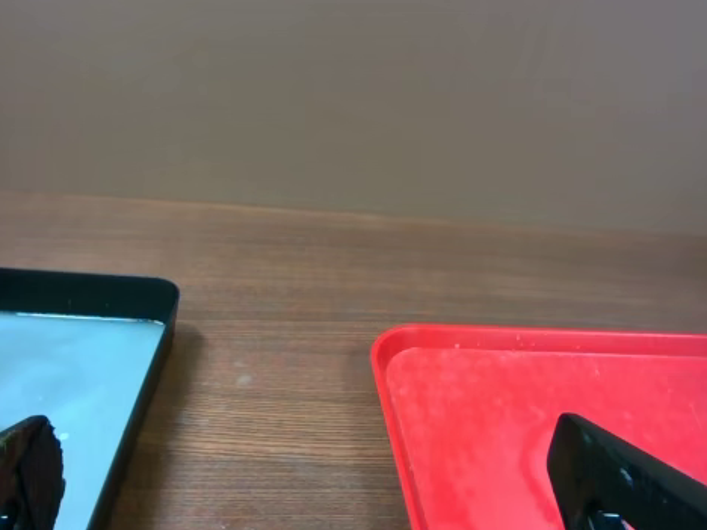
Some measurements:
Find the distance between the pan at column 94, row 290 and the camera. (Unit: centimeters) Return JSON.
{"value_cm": 36.2}
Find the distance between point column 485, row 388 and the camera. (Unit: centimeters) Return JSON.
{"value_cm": 36.9}
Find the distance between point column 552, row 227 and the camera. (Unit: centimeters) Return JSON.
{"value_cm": 65.1}
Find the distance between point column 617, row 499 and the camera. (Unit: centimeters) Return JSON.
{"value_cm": 7.9}
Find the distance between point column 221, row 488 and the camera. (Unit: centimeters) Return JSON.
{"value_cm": 26.6}
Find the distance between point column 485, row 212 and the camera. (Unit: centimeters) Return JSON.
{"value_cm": 63.4}
